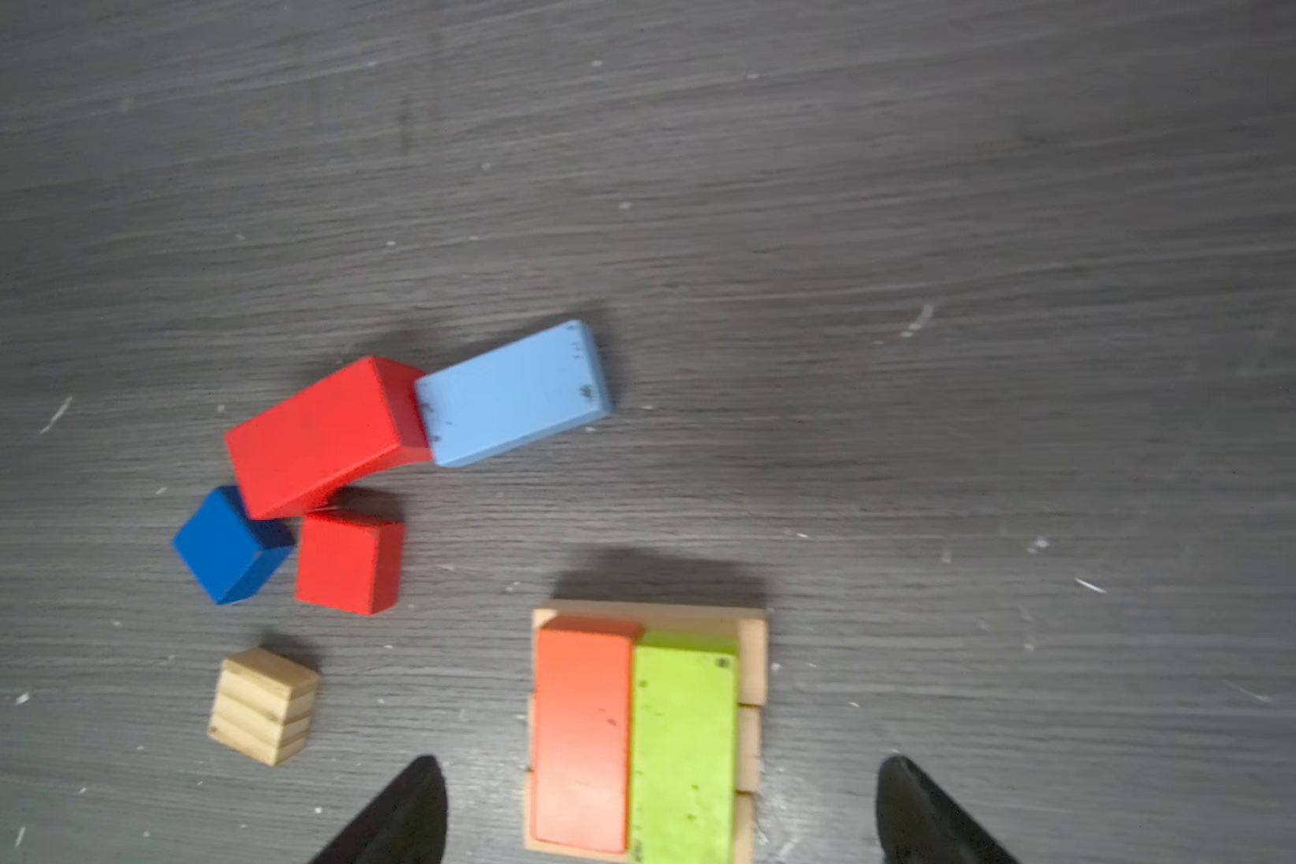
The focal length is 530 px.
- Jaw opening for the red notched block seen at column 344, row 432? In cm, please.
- 3.1 centimetres
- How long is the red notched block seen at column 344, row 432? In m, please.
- 0.065 metres
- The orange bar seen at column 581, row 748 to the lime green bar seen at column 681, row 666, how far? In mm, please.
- 38 millimetres
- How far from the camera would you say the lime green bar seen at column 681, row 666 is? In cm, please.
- 15.0 centimetres
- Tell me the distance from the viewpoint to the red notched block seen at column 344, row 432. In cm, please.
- 17.0 centimetres
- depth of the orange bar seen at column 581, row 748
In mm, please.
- 155 millimetres
